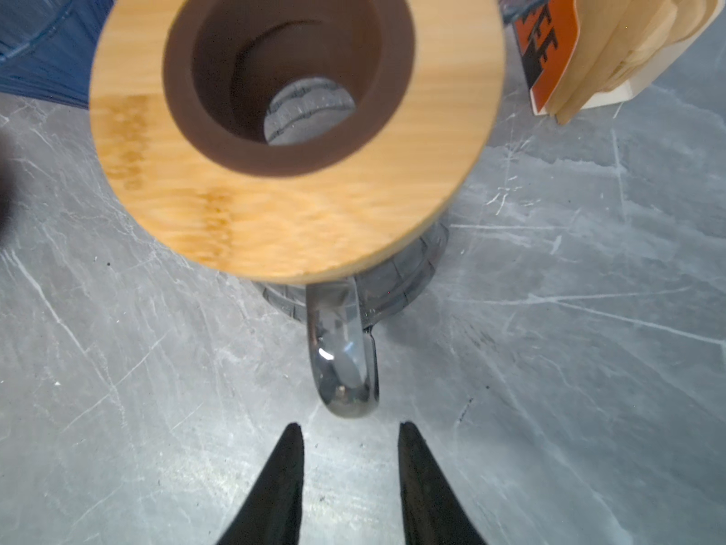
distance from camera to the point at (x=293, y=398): 16.4 cm.
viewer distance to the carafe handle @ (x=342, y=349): 8.4 cm.
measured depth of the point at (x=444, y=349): 16.3 cm.
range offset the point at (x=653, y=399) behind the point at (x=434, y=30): 8.6 cm.
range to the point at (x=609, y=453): 15.1 cm.
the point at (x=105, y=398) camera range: 17.2 cm.
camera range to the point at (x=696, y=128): 17.0 cm.
